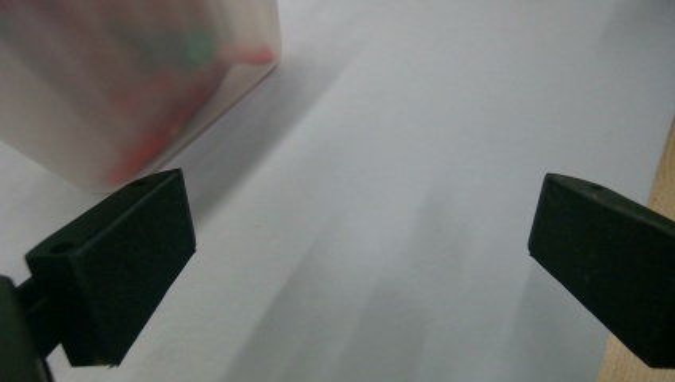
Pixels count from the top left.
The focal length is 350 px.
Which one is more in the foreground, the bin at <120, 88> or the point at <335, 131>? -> the bin at <120, 88>
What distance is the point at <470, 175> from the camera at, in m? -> approx. 0.158 m
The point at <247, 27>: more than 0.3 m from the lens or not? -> no
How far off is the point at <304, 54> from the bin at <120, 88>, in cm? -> approx. 11.0 cm
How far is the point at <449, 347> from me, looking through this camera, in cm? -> approx. 12.2 cm
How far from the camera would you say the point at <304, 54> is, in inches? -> approx. 8.3 in
